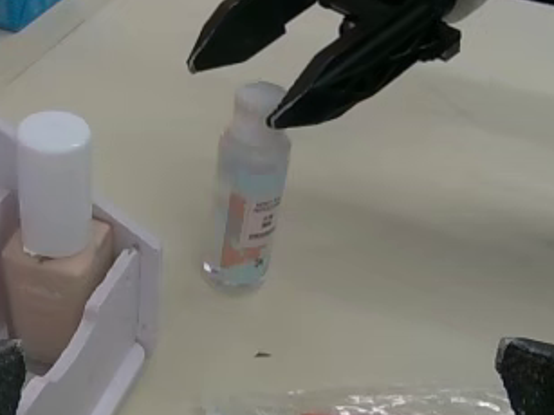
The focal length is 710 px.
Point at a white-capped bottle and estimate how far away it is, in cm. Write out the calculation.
Pixel: (255, 150)
Endpoints: (216, 181), (283, 189)
Size in the image = sqrt((283 - 216)^2 + (189 - 181)^2) = 67 px
True size ≈ 2.9 cm
Distance from the camera = focal length * true size / size in the image = 710 * 2.9 / 67 = 30.7 cm
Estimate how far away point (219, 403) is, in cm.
30.6
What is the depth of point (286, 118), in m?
0.278
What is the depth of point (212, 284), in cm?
35.6
